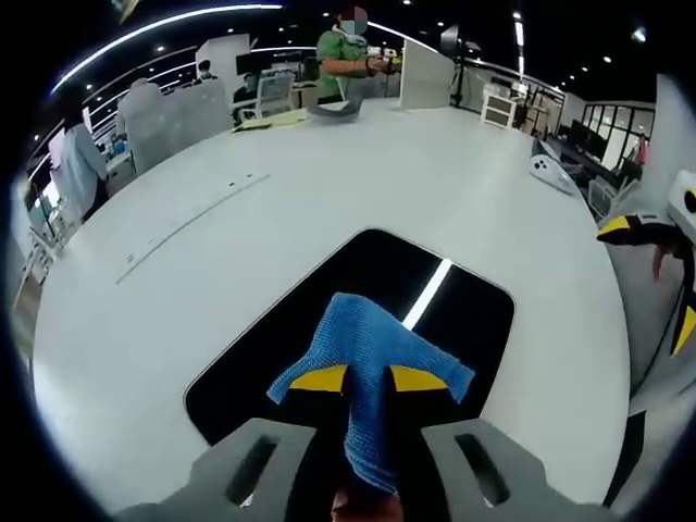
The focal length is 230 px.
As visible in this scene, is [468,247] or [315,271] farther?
[468,247]

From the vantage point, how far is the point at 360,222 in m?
0.24

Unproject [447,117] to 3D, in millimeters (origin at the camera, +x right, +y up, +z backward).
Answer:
(376, 644, -800)

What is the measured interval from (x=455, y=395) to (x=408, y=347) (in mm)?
40

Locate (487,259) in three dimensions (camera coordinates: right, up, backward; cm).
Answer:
(12.6, 0.7, -20.4)

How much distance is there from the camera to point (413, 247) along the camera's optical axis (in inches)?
8.02

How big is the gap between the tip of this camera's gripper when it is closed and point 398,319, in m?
0.04

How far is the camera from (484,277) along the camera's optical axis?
0.607 ft

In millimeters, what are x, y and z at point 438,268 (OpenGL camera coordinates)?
(66, -2, -187)

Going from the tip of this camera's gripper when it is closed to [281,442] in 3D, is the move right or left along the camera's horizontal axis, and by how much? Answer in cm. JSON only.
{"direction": "left", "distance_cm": 2.1}

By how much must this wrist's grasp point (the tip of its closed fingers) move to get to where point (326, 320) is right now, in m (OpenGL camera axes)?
(-0.018, 0.019, -0.007)

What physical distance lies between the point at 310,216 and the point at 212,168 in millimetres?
327

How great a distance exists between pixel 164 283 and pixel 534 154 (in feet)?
2.46

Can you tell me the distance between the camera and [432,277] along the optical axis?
18.0 centimetres

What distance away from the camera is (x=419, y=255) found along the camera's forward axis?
0.20 metres

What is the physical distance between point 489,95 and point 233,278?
1396mm

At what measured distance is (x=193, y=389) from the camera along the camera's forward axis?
0.11m

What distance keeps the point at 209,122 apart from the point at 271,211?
2.672 ft

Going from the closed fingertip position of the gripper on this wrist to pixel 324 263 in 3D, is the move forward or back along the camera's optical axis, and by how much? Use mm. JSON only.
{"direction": "forward", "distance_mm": 63}

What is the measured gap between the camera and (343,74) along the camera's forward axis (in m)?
1.04

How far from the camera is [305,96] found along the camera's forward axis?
359.4cm

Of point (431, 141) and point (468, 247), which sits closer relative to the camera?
point (468, 247)

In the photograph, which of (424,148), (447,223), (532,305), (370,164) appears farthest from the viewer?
(424,148)

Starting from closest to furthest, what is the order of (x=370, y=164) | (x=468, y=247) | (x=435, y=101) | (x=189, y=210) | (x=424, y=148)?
1. (x=468, y=247)
2. (x=189, y=210)
3. (x=370, y=164)
4. (x=424, y=148)
5. (x=435, y=101)

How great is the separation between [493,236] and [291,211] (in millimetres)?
232

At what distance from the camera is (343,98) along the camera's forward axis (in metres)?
1.13

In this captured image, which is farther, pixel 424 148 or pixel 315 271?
pixel 424 148
